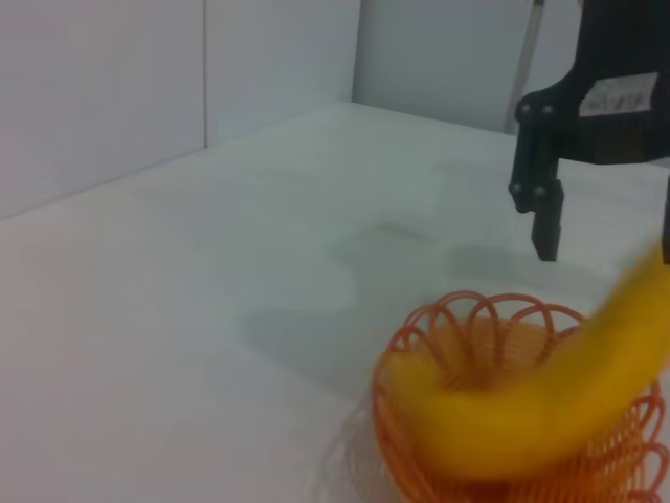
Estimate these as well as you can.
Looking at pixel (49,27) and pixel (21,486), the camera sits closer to pixel (21,486).
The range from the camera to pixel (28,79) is 47.2 centimeters.
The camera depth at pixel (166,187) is 59.1 centimeters.
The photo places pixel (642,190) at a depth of 71.1 centimeters.
